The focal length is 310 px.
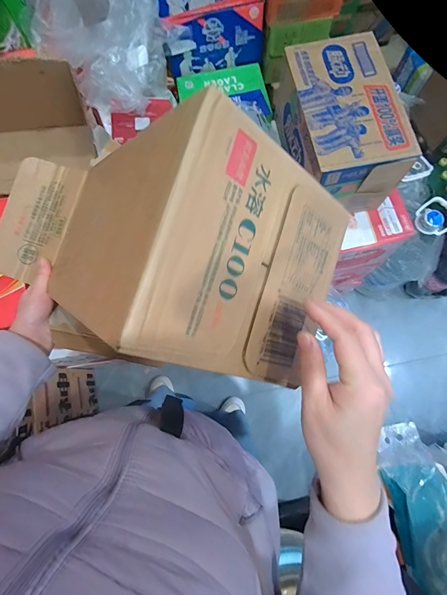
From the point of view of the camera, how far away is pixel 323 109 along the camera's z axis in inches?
27.64

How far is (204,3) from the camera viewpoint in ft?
2.751

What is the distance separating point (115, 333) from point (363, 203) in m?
0.697

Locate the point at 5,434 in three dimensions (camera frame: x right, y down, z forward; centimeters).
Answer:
(-26.3, 16.5, 37.8)

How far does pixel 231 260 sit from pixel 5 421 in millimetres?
351

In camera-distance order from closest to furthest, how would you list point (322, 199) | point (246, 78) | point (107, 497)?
point (107, 497), point (322, 199), point (246, 78)

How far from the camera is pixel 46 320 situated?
0.442 metres

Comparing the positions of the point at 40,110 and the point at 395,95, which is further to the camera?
the point at 40,110

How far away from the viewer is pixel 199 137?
0.222 m

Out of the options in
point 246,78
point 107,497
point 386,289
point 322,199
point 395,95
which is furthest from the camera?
point 386,289

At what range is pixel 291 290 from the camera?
300mm

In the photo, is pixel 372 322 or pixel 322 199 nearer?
pixel 322 199

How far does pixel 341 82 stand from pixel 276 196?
2.092ft

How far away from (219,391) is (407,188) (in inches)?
40.21

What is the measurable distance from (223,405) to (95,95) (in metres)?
1.106

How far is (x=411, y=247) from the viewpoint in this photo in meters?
0.999

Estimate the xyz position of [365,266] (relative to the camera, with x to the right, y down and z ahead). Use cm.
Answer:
(45.9, -10.1, 101.2)

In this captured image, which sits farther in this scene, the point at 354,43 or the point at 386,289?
the point at 386,289

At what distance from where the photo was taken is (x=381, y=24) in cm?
147.1

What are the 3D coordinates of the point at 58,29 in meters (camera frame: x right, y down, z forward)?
(-0.404, -0.658, 0.767)

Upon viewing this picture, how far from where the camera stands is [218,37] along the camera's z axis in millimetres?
927

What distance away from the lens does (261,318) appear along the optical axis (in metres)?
0.281

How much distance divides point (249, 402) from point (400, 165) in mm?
970
